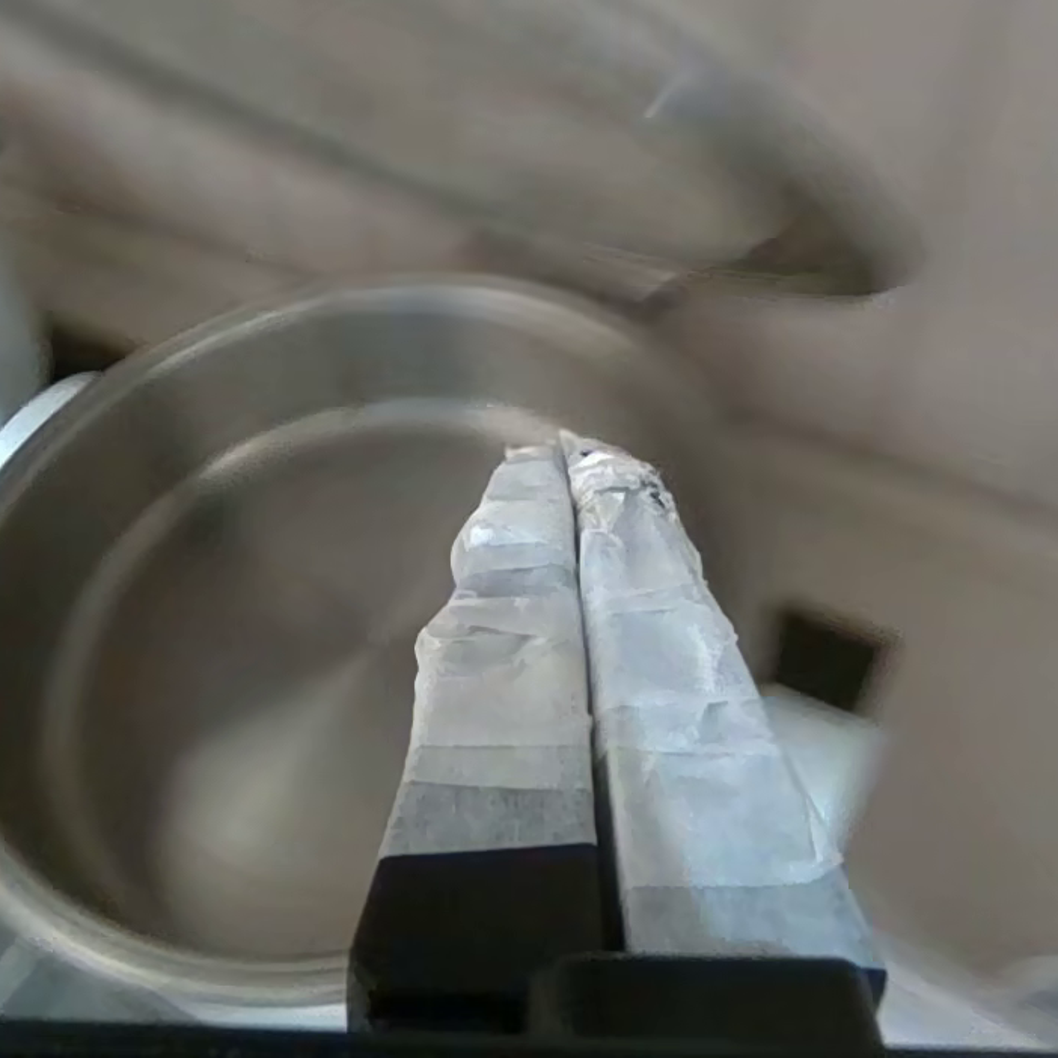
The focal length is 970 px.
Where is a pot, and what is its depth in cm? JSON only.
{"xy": [189, 585], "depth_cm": 47.4}
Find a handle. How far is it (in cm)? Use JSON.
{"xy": [61, 397], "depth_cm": 45.7}
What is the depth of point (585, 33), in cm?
38.7
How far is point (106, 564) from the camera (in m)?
0.46
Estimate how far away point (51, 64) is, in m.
0.60
